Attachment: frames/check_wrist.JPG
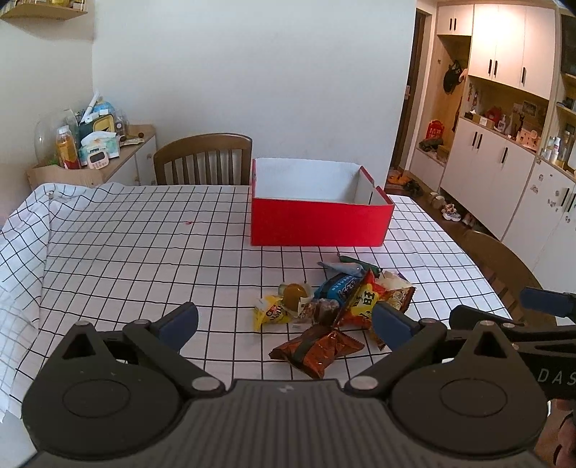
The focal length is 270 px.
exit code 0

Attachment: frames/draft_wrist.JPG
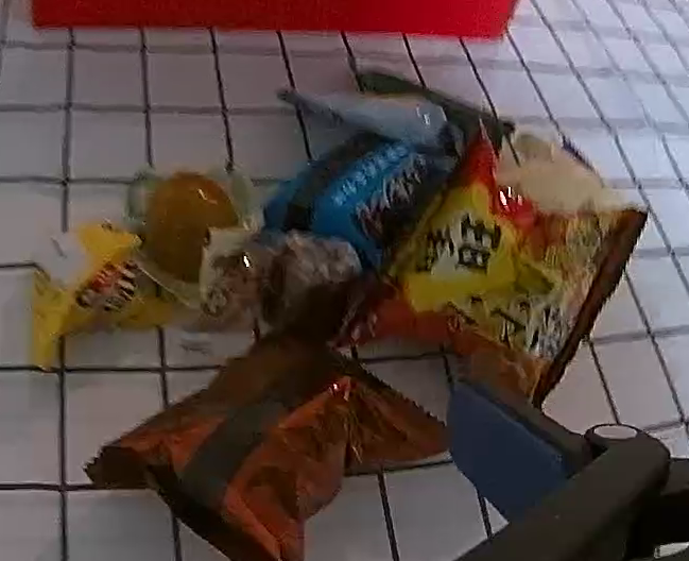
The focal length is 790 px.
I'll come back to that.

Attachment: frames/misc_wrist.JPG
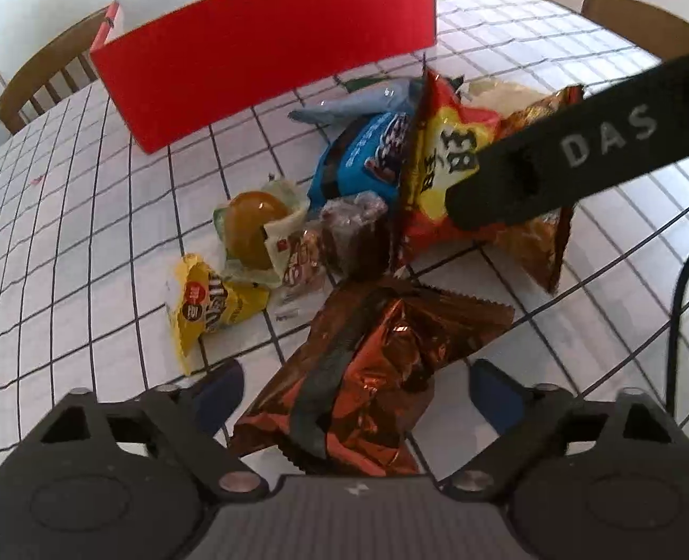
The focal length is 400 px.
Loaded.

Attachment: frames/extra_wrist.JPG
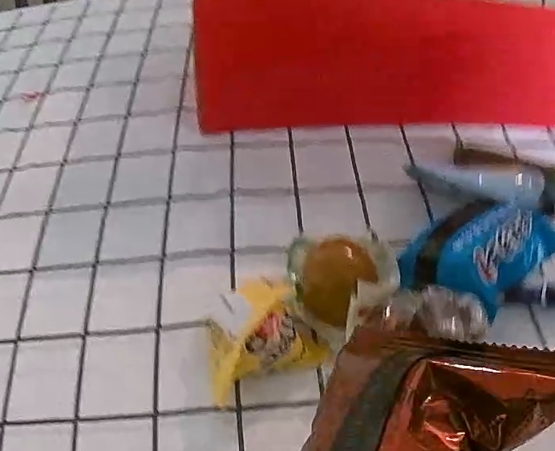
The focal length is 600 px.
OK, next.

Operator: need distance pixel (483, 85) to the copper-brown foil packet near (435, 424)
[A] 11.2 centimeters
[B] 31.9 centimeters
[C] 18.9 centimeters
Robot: B
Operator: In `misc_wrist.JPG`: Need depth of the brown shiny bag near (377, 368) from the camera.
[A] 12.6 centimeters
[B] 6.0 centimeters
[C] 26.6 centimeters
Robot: A
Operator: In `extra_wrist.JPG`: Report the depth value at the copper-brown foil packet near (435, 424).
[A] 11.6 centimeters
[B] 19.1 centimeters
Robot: A
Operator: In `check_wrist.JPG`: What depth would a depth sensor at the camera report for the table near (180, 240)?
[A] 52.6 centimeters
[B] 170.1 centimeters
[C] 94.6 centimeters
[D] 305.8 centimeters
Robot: A
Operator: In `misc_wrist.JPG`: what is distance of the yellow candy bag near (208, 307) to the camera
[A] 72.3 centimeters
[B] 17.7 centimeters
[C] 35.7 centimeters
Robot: B
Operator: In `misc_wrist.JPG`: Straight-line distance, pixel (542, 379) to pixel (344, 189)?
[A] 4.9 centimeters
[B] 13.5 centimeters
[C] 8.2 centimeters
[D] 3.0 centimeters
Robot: B
